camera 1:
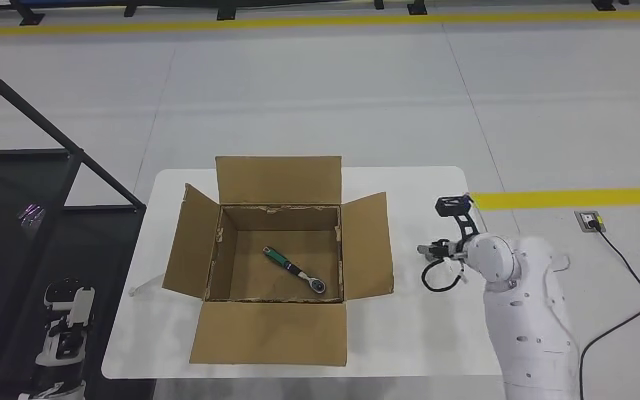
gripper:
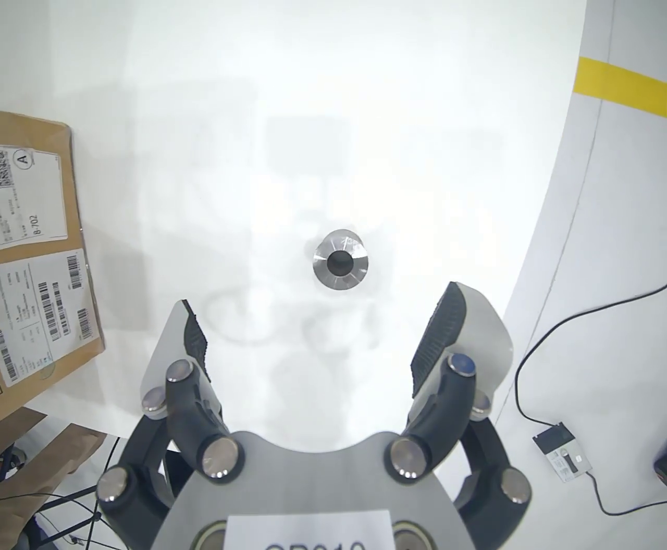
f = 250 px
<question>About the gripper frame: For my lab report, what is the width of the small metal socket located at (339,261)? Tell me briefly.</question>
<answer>Maybe 0.037 m.</answer>
